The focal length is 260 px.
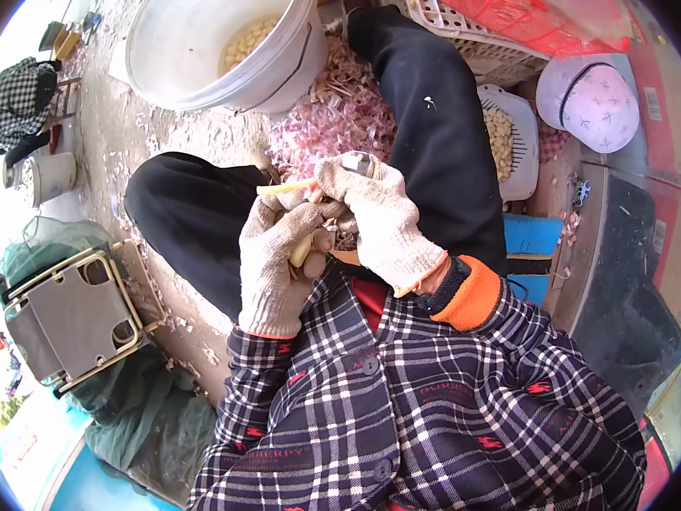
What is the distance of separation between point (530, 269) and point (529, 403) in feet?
1.522

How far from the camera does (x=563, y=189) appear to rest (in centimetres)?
46.9

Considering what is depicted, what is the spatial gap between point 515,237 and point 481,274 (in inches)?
13.27

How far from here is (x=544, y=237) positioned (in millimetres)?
430

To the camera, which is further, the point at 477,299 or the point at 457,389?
the point at 477,299

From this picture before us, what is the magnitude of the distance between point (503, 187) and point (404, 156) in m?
0.465

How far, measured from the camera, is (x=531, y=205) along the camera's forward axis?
0.556m

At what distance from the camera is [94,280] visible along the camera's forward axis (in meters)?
0.774

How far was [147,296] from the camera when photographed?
1094mm

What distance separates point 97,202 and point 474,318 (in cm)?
172.0

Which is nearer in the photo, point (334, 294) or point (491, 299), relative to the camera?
point (491, 299)

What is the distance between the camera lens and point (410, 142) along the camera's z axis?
277 mm

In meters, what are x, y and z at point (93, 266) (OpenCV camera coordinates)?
(-1.110, 0.045, 0.785)

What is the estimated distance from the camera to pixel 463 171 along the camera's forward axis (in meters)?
0.255

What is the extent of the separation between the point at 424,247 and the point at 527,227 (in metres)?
0.382

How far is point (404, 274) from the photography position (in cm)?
21.9

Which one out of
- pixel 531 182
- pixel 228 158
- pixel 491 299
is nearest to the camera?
pixel 491 299

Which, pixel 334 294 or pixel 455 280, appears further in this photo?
pixel 334 294

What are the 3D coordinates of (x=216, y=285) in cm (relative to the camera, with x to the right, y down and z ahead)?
(-15.4, 3.7, 30.0)

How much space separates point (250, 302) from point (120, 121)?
1152 mm

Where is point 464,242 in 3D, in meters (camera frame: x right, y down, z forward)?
(0.145, -0.015, 0.282)

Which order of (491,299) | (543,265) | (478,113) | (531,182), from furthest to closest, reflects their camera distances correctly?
(531,182)
(543,265)
(478,113)
(491,299)

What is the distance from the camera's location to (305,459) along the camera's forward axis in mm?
132
